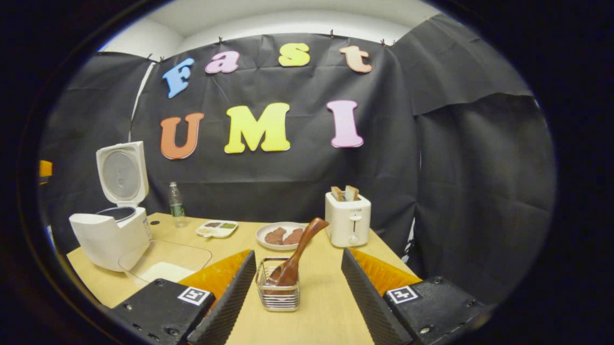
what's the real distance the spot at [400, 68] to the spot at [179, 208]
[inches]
Somewhere around 64.6 in.
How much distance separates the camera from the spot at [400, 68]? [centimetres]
Maybe 89.2 cm.
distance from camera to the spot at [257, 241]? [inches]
About 22.3 in from the camera.
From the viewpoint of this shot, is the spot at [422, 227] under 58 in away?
yes
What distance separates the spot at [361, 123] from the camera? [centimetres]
It's about 90.2 cm away.
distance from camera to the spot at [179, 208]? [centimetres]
Around 60.6 cm.
